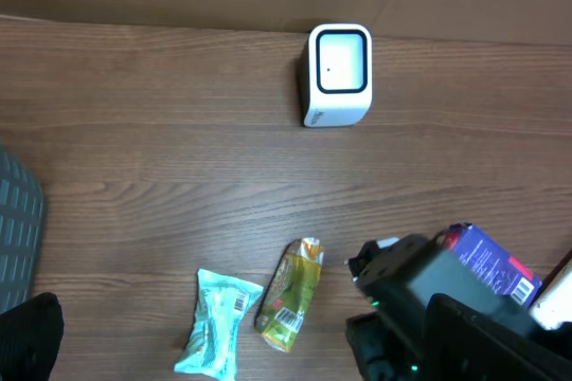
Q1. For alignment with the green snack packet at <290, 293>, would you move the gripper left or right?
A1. right

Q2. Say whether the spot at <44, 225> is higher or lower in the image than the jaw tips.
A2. higher

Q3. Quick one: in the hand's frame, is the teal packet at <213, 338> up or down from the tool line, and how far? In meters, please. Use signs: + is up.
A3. -0.269

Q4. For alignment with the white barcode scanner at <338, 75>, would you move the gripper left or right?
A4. right

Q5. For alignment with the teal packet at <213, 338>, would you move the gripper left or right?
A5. left

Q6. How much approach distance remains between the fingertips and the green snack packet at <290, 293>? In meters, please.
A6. 0.255

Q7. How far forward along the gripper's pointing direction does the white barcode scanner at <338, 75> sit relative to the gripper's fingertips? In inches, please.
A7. 16.5

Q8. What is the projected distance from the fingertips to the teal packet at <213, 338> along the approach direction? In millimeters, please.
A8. 223

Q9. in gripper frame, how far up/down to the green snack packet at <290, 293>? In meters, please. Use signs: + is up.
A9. -0.227

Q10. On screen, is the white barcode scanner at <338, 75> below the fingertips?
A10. no

